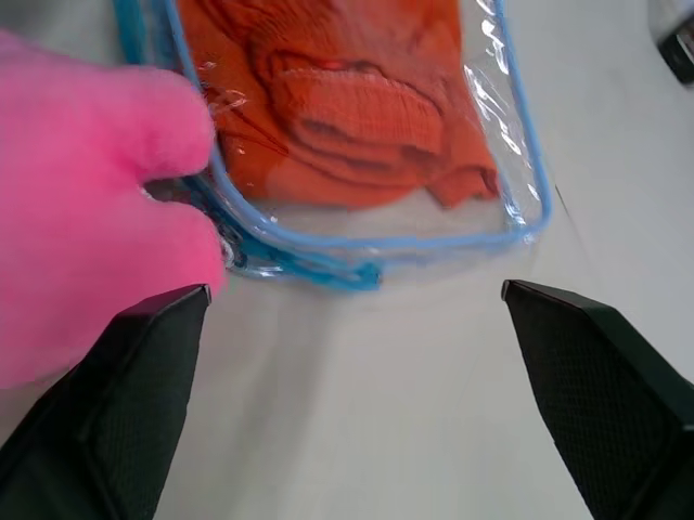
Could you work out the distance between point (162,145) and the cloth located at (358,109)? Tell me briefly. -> Looks like 9.6 centimeters.
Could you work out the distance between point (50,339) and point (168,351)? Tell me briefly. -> Looks like 4.7 centimeters.
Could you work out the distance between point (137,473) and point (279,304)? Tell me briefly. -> Looks like 11.3 centimeters.
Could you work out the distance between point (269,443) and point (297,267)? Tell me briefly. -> Looks like 6.7 centimeters.
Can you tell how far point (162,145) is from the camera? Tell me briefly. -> About 12.1 centimeters.
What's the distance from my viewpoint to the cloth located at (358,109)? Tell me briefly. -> Depth: 18.9 centimeters.
